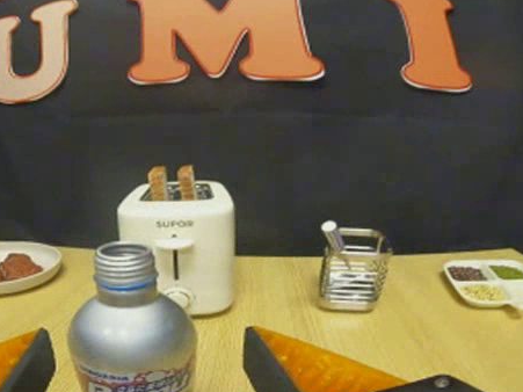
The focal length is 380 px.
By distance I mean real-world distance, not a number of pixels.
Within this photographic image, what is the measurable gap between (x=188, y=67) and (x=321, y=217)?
406mm

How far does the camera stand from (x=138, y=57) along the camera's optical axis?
668 mm

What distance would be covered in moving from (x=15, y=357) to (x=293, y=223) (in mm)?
646

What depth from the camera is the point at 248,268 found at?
1.979 ft

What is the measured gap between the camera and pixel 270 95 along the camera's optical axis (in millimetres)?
679

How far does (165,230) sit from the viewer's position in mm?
380

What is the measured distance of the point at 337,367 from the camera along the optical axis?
11.1cm

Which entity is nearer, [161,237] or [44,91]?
[161,237]

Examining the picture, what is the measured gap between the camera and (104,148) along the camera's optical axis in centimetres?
70.7

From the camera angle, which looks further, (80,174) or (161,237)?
(80,174)

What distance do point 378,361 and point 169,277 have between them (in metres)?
0.254

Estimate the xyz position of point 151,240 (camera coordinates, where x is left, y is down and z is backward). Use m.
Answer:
(0.114, 0.054, -0.382)

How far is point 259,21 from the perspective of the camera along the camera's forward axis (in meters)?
0.651

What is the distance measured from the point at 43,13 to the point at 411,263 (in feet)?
3.015

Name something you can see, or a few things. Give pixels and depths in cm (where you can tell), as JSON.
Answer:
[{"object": "small divided dish", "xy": [494, 283]}, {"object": "wire holder", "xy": [354, 270]}, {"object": "white toaster", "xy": [178, 245], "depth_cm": 37.4}, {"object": "silver metal bottle", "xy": [132, 353], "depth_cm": 15.4}]

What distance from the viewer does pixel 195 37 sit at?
0.660 meters

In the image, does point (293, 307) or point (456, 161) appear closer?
point (293, 307)

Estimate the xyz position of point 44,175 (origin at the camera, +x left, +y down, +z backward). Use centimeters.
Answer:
(46.2, -5.4, -72.2)
